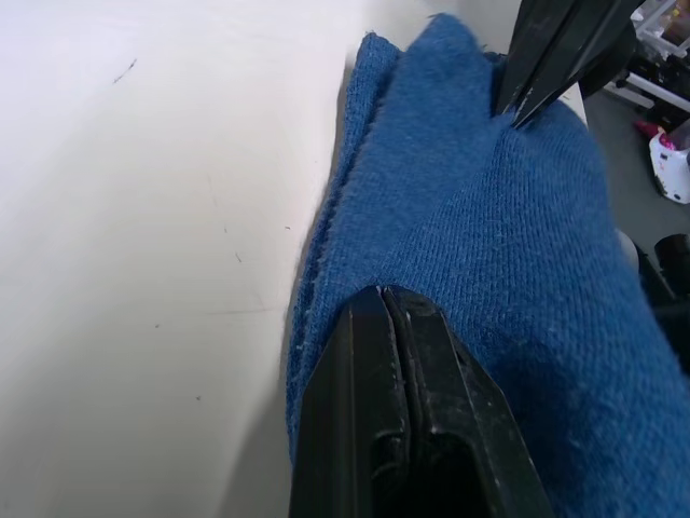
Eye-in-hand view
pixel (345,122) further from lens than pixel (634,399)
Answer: yes
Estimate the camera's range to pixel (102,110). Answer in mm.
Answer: 111
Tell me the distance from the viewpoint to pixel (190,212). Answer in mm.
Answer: 103
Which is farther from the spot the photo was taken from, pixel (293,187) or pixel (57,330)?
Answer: pixel (293,187)
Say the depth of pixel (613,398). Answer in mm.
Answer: 71
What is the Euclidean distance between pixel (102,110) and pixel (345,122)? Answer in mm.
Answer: 65
